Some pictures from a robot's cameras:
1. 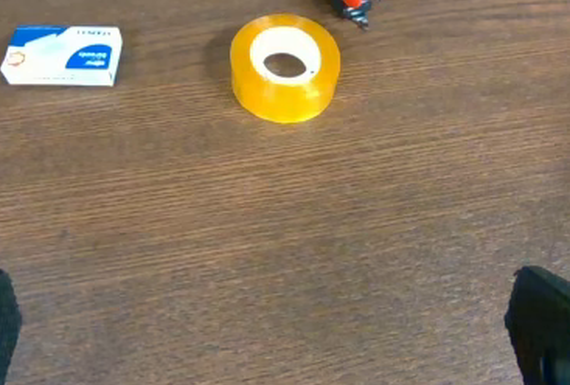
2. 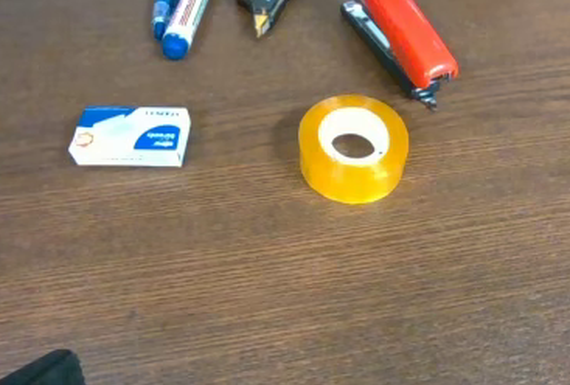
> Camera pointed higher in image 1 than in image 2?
no
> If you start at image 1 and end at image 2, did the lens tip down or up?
up
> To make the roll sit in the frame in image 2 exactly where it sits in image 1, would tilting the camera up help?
no
